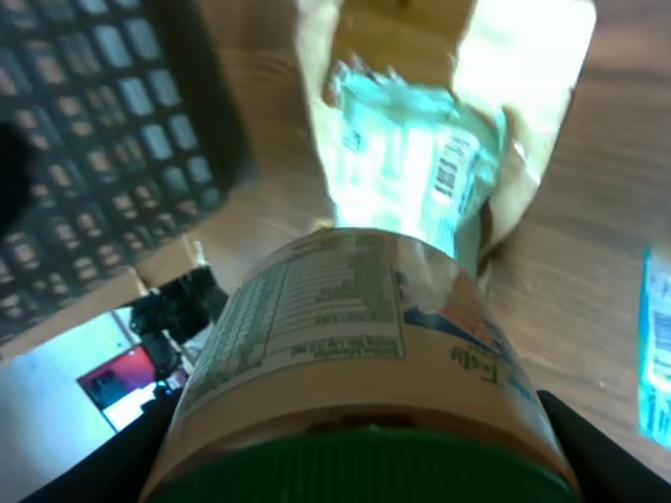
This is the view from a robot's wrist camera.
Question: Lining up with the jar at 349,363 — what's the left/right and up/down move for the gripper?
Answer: left 0.003 meters and up 0.026 meters

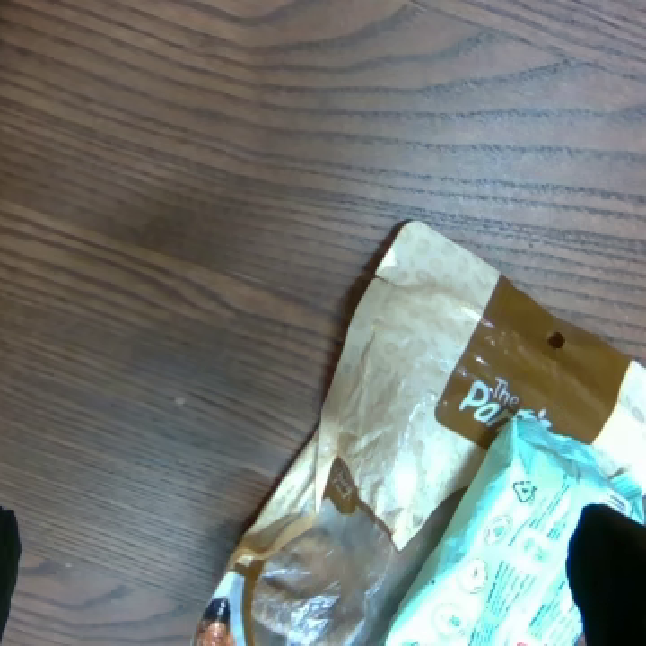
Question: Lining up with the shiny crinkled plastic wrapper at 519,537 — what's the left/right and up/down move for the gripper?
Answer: right 0.087 meters and down 0.092 meters

